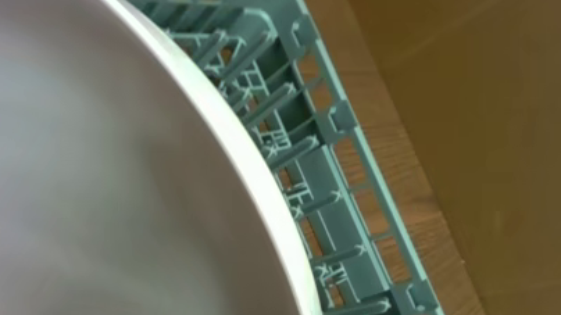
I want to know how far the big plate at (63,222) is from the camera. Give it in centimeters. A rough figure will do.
Approximately 13 centimeters.

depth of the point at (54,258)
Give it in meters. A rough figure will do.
0.14 meters.

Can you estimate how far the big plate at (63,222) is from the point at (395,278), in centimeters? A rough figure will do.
About 37 centimeters apart.

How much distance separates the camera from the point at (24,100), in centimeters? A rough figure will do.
About 13 centimeters from the camera.

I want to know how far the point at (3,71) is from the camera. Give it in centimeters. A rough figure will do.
13 centimeters or so.

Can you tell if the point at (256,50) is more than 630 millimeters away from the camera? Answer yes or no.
no

